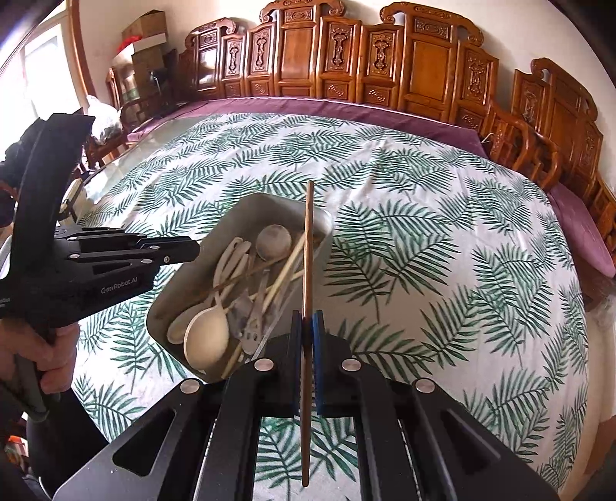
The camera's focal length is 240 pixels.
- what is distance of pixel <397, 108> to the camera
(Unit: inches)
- Maybe 37.1 in.
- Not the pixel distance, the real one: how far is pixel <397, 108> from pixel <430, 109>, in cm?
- Somewhere around 17.0 cm.
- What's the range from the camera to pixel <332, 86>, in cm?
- Close to 100.4 cm.
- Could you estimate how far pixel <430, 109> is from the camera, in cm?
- Close to 86.5 cm.
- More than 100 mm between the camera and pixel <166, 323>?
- yep
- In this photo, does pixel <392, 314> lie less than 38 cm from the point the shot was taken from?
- yep
